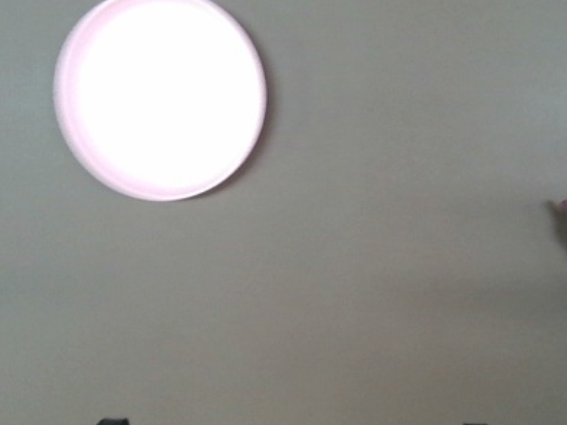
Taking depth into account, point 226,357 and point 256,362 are 0.03 meters apart.
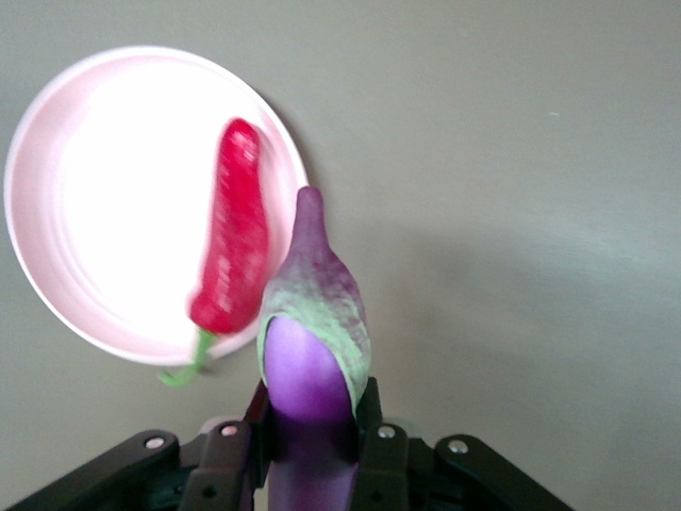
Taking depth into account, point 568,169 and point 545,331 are 0.11 meters apart.
